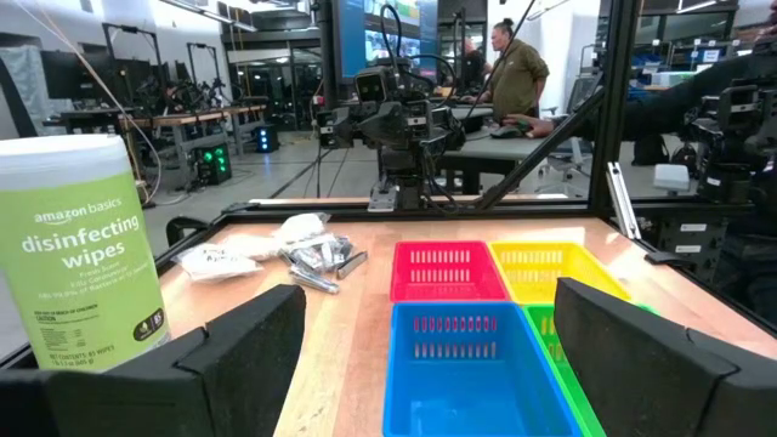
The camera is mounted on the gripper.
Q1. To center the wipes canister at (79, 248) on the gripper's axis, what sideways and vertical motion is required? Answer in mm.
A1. left by 270 mm, down by 75 mm

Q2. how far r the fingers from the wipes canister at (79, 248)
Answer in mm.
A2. 343 mm

